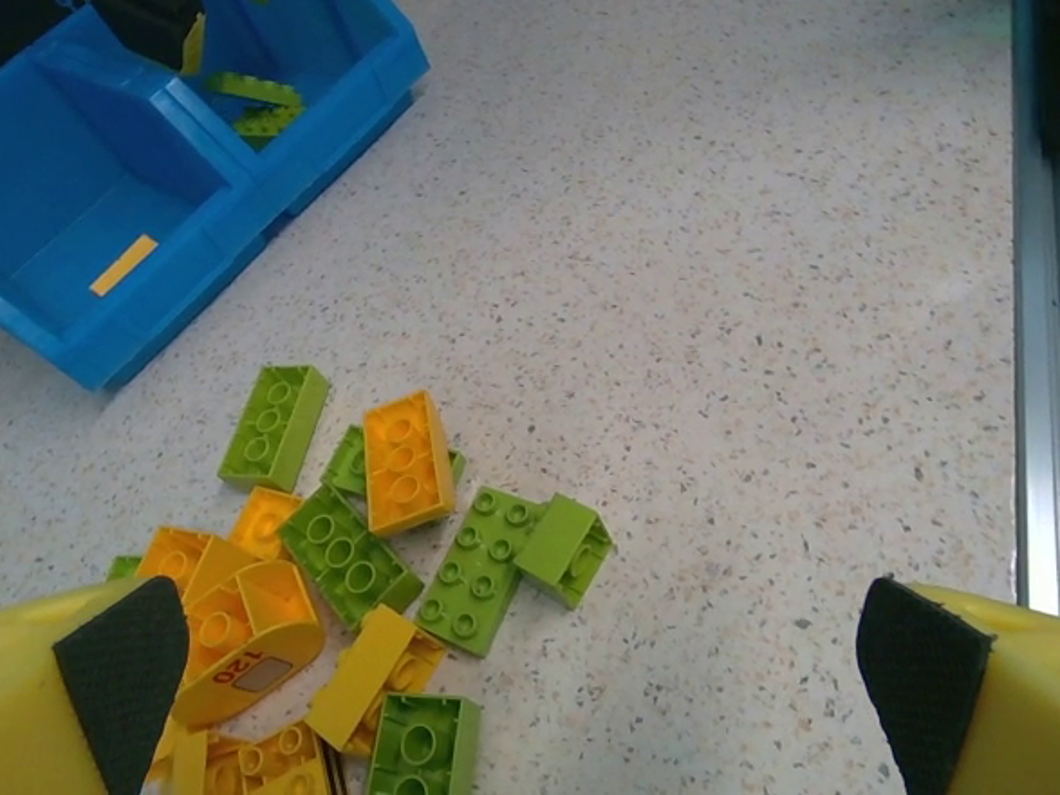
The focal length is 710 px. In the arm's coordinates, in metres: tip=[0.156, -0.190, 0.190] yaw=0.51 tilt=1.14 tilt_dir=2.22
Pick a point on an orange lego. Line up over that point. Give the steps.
Orange lego: pixel (409, 461)
Going straight down, the gripper lands at: (677, 781)
Error right in the image ≈ -0.095 m
Error up in the image ≈ 0.117 m
Image right, in the arm's axes = (cos(yaw), sin(yaw)) = (cos(0.51), sin(0.51)) = (0.873, 0.488)
Image up, in the arm's axes = (-sin(yaw), cos(yaw)) = (-0.488, 0.873)
Move = error right × image right + error up × image up = -0.095 × (0.873, 0.488) + 0.117 × (-0.488, 0.873) = (-0.140, 0.056) m
New position = tip + move = (0.156, -0.190) + (-0.140, 0.056) = (0.016, -0.134) m
Distance to move = √((-0.140)² + 0.056²) = 0.151 m
Lined up before the move (within 0.02 m)? 0.151 ≥ 0.02, so no
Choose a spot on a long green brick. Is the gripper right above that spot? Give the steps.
Long green brick: pixel (477, 579)
Going straight down, the gripper lands at: (677, 781)
Error right in the image ≈ -0.067 m
Error up in the image ≈ 0.070 m
Image right, in the arm's axes = (cos(yaw), sin(yaw)) = (cos(0.51), sin(0.51)) = (0.873, 0.488)
Image up, in the arm's axes = (-sin(yaw), cos(yaw)) = (-0.488, 0.873)
Move = error right × image right + error up × image up = -0.067 × (0.873, 0.488) + 0.070 × (-0.488, 0.873) = (-0.093, 0.028) m
New position = tip + move = (0.156, -0.190) + (-0.093, 0.028) = (0.063, -0.162) m
Distance to move = √((-0.093)² + 0.028²) = 0.097 m
Lined up (within 0.02 m)? 0.097 ≥ 0.02, so no
